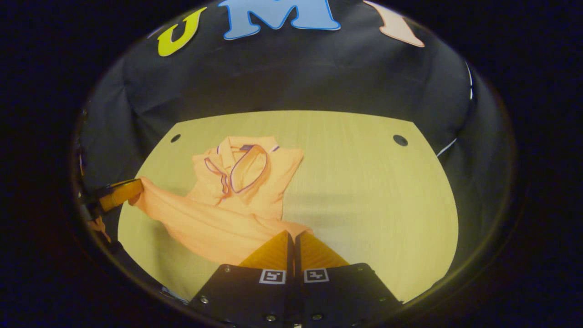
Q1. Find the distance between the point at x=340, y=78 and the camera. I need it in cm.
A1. About 36.8 centimeters

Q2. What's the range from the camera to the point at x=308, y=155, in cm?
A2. About 34.7 centimeters

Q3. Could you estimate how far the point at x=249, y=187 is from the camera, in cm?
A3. About 25.5 centimeters

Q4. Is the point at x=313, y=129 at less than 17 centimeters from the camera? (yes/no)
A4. No

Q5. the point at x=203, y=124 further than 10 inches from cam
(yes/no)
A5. Yes

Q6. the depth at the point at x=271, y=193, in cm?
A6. About 26.6 centimeters

